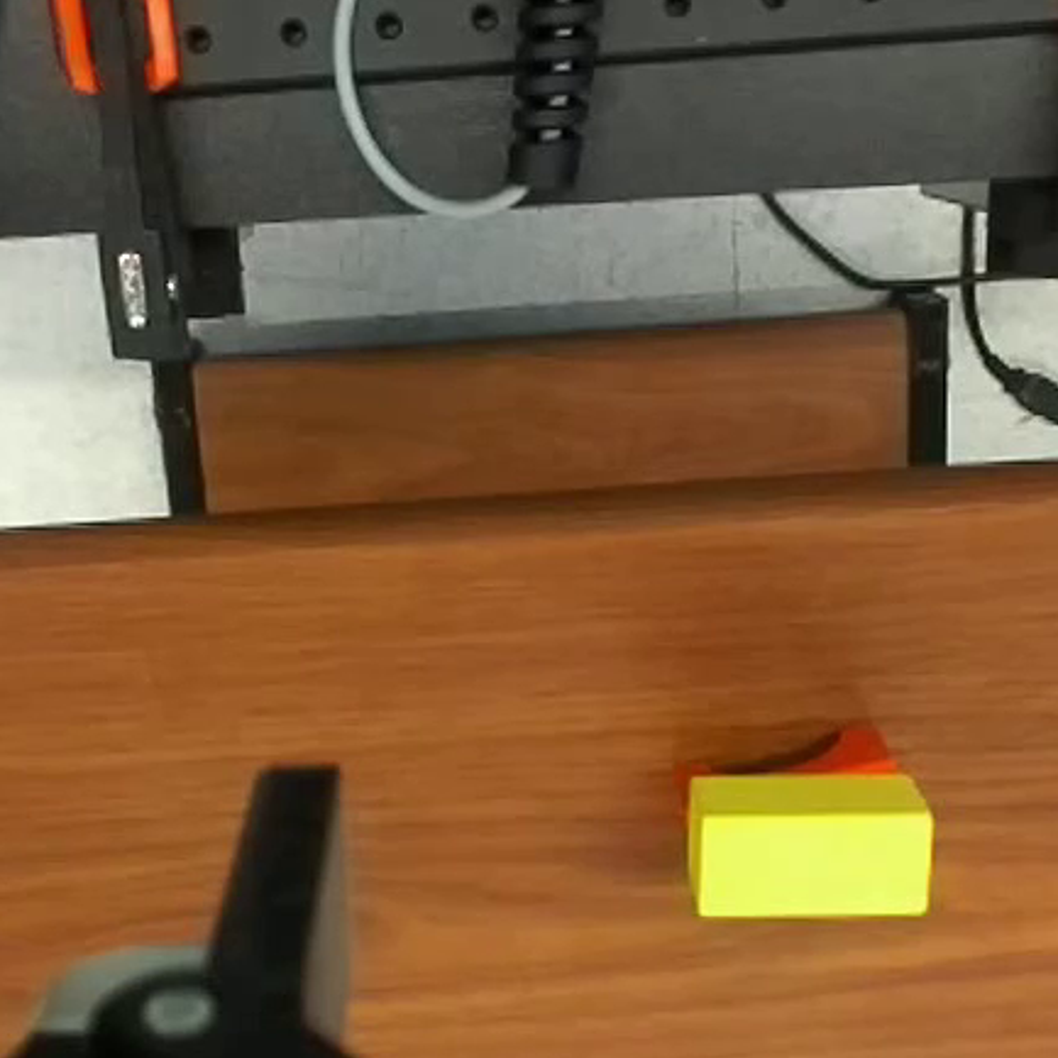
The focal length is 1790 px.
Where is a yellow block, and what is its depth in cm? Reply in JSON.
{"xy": [812, 849], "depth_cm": 47.1}
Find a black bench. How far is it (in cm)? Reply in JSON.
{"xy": [326, 152], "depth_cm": 50.2}
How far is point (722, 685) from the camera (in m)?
0.52
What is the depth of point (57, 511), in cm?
130.9
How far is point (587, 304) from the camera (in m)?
1.26
